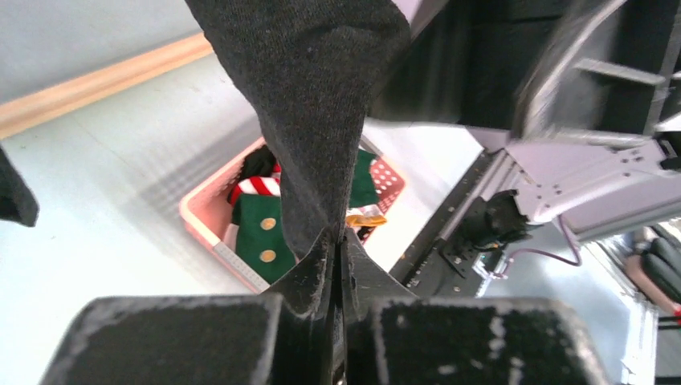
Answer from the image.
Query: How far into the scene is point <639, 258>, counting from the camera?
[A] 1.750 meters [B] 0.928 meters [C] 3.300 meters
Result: [B]
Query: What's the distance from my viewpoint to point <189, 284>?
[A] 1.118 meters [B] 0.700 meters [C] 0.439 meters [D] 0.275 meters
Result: [C]
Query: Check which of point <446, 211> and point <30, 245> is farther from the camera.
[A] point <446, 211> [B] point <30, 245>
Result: [A]
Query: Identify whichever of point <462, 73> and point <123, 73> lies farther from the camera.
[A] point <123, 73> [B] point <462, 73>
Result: [A]
